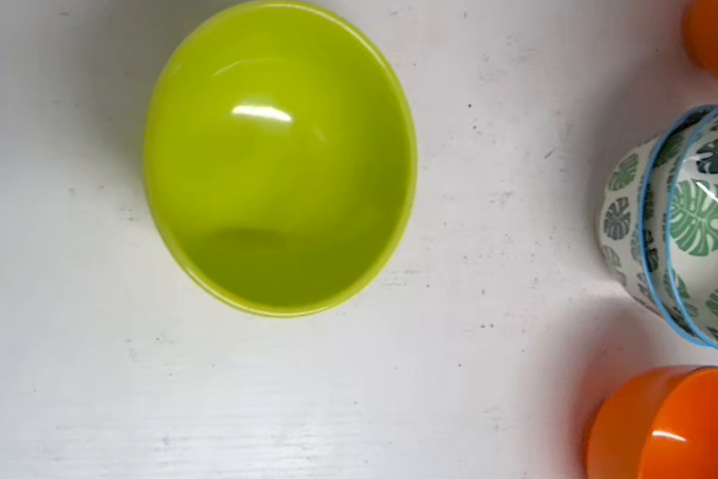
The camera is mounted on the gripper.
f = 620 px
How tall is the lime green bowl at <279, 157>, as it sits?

approx. 5.3 cm

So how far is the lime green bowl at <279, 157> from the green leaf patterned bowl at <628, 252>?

approx. 19.1 cm

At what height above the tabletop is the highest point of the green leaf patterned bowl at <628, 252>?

approx. 5.4 cm

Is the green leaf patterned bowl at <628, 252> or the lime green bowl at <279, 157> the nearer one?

the lime green bowl

